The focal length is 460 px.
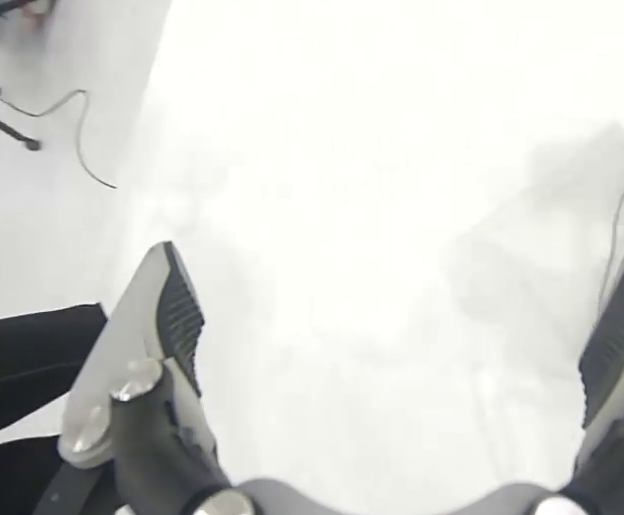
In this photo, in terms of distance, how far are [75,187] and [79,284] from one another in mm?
391

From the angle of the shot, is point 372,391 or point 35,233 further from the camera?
point 35,233

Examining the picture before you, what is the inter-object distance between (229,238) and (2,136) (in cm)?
245.8

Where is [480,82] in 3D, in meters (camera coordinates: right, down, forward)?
(0.094, -0.097, 0.228)

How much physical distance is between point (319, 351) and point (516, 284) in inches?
5.99

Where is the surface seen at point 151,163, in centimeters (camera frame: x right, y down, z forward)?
(-14.0, -8.9, 43.9)

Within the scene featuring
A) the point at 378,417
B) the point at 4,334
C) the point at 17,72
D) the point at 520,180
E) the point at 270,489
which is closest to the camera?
the point at 270,489

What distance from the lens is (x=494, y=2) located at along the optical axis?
0.707 feet

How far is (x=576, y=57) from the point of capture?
7.61 inches

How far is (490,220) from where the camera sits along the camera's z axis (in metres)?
0.235

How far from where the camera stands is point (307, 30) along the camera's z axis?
302 mm

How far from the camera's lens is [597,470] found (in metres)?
0.060

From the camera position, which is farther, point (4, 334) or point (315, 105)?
point (4, 334)

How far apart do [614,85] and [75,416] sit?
233mm

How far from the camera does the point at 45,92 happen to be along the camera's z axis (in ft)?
6.821

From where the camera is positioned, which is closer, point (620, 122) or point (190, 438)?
point (190, 438)

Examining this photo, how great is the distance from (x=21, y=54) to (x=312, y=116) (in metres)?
2.372

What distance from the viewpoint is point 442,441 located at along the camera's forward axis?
27.3 centimetres

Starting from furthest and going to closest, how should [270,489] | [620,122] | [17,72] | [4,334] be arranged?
[17,72]
[4,334]
[620,122]
[270,489]

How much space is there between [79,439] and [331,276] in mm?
231

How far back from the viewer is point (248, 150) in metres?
0.353

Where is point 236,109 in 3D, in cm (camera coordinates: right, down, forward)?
(-5.4, -11.7, 35.7)

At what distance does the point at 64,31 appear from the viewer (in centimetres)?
193.3
